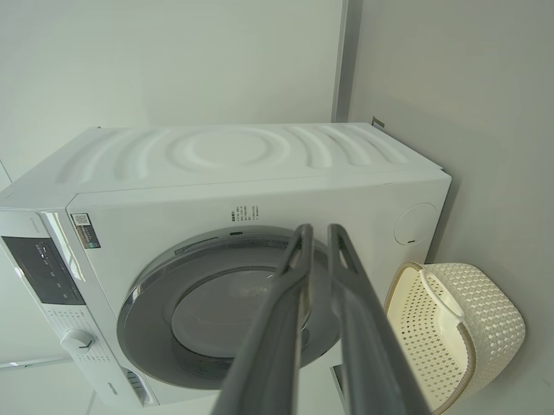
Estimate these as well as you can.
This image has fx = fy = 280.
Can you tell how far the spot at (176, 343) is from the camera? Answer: 598mm
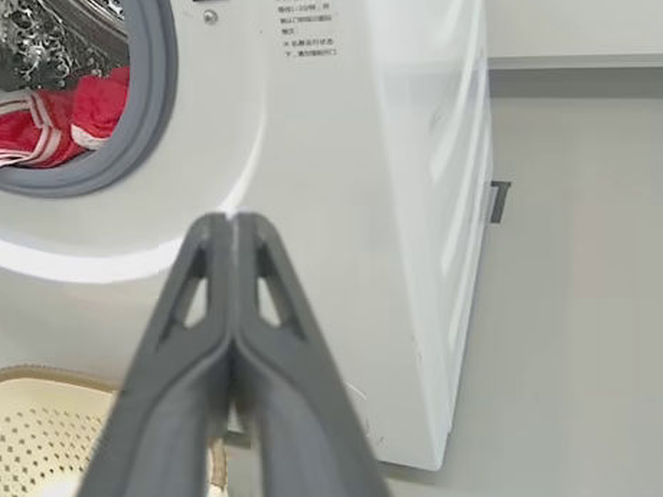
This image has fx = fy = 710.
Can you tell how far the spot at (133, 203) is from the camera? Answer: 508mm
